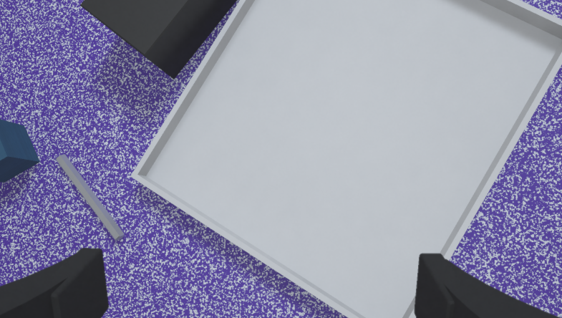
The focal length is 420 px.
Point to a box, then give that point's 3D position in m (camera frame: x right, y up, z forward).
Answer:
(162,18), at (-0.076, 0.091, 0.272)

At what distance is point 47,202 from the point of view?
321 millimetres

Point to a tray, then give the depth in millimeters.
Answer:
(355, 130), 294 millimeters

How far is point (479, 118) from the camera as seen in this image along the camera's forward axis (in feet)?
0.930

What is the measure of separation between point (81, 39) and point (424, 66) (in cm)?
26.2

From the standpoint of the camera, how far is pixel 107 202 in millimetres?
315

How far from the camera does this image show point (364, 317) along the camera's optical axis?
27.6 centimetres

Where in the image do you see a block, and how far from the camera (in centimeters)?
(6, 150), 29.6 centimeters

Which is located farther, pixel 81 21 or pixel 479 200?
pixel 81 21

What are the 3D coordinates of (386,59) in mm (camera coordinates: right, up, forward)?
(75, 71, 297)

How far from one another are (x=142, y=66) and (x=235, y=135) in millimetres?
93

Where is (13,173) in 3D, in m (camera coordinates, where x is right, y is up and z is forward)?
(-0.202, -0.011, 0.321)

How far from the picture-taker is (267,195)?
0.296 metres

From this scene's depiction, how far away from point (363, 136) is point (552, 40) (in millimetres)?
143

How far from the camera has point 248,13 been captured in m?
0.315

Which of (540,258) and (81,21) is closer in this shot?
(540,258)

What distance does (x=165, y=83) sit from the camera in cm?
32.0

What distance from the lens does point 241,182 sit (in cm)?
30.0

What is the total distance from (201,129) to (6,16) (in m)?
0.194
